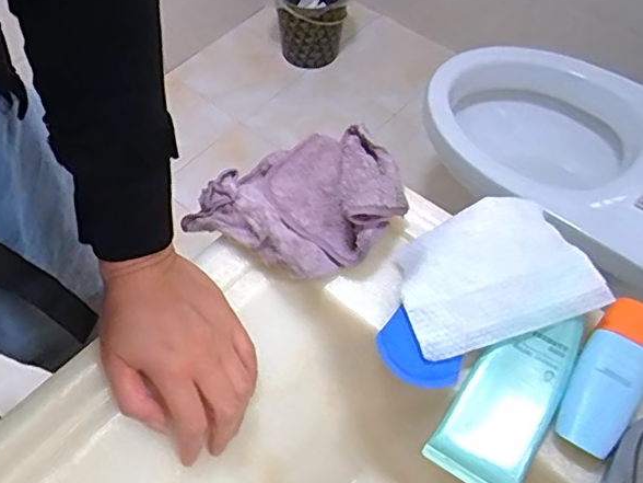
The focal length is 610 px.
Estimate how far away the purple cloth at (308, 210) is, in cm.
47.9
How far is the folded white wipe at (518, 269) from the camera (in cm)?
42.9
